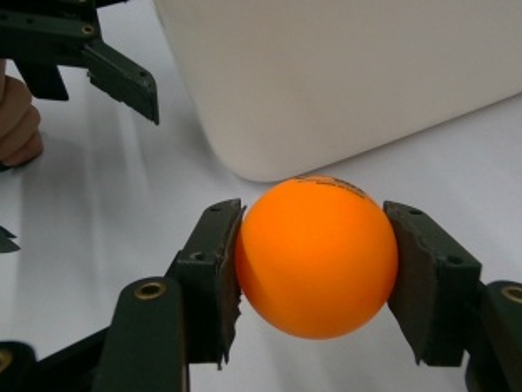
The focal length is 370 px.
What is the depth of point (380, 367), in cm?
14.7
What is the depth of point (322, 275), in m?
0.065
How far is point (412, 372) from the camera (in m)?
0.145
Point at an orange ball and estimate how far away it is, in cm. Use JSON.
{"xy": [317, 262], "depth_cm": 6.5}
